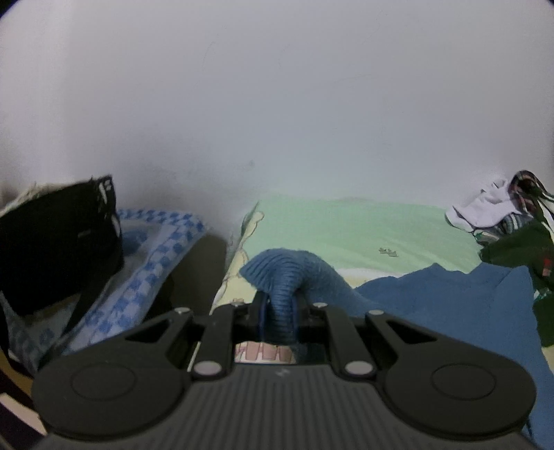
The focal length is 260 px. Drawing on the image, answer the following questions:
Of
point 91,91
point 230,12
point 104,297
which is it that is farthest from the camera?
point 91,91

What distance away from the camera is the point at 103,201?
31.7cm

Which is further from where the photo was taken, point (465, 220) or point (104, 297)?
point (465, 220)

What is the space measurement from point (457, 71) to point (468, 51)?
6.1cm

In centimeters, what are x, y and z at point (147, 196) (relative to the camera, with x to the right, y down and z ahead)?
(-35.1, -8.4, 60.5)

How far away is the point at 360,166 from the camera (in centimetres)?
51.1

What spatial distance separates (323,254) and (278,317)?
0.296 metres

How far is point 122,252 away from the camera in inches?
15.32

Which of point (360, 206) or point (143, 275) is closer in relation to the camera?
point (143, 275)

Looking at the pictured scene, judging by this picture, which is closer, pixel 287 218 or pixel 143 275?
pixel 143 275

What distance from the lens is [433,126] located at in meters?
0.438

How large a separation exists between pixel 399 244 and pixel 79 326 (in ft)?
1.766

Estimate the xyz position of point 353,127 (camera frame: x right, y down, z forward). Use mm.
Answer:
(141, -200, 471)

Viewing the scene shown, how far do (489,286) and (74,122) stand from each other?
101.0 centimetres

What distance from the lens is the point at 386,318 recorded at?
0.086 metres

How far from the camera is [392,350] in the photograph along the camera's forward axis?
0.066 meters

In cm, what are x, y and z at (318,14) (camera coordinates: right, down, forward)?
(6.7, -39.8, 35.3)

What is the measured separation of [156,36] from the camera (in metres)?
0.390

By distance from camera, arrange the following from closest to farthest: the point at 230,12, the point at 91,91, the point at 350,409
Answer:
the point at 350,409
the point at 230,12
the point at 91,91

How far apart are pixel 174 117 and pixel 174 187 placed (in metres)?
0.170

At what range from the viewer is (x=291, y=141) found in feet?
1.649

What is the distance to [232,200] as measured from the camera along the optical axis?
0.588 metres

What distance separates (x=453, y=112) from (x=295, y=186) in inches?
15.29
